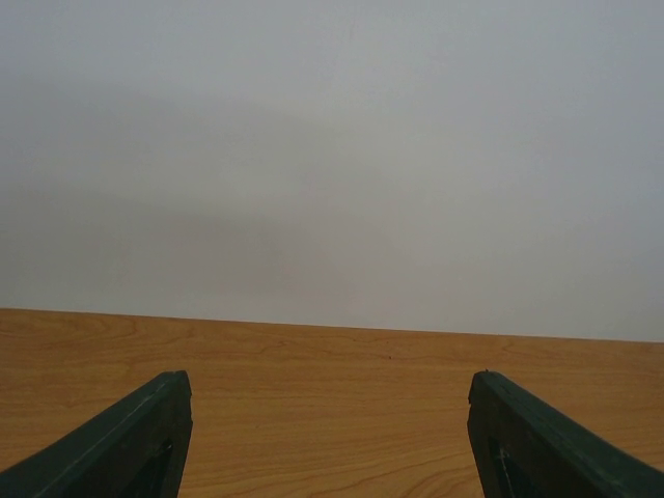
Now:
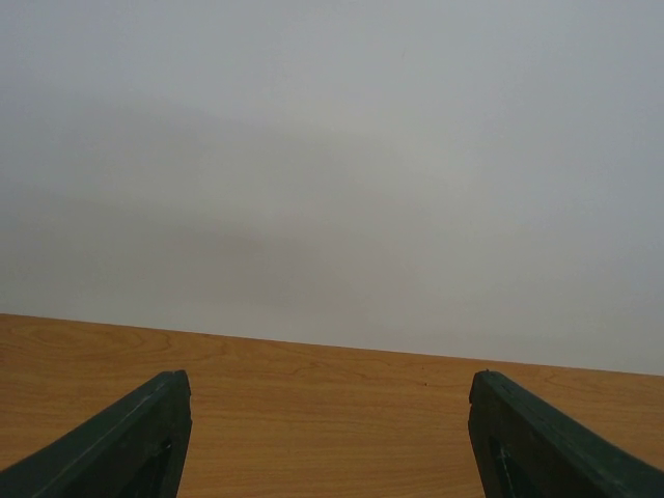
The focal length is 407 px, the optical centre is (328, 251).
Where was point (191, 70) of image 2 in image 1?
[139, 50]
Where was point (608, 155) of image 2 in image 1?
[551, 132]
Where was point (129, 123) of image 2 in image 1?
[78, 106]
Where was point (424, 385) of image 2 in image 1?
[389, 358]
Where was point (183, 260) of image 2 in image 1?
[144, 245]
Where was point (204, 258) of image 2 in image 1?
[166, 242]
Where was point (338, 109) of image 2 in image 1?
[291, 90]
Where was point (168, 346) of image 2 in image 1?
[134, 331]
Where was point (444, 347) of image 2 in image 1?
[407, 321]
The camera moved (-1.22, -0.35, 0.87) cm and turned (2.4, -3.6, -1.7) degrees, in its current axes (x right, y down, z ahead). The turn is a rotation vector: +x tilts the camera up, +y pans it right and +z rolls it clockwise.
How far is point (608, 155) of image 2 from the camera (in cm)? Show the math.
Same point in image 1: (551, 132)
Lens distortion: small
Without the rotation = (551, 132) rotated by (-2.4, 3.6, 1.7) degrees = (586, 153)
Disparity in x = 586 - 608 = -22 px
Pixels from centre = 586 - 328 = 258 px
Depth = (focal length * move right - pixels from centre * move ahead) / disparity = (407 * (-1.22) - 258 * 0.87) / (-22) = (-496.54 - 224.46) / (-22) = -721 / (-22) = 32.8 cm
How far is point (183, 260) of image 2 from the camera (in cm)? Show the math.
Same point in image 1: (144, 245)
Lens distortion: small
Without the rotation = (144, 245) rotated by (-2.4, 3.6, 1.7) degrees = (174, 257)
Disparity in x = 174 - 183 = -9 px, too small to triangulate
Estimated depth ≈ 38.9 cm
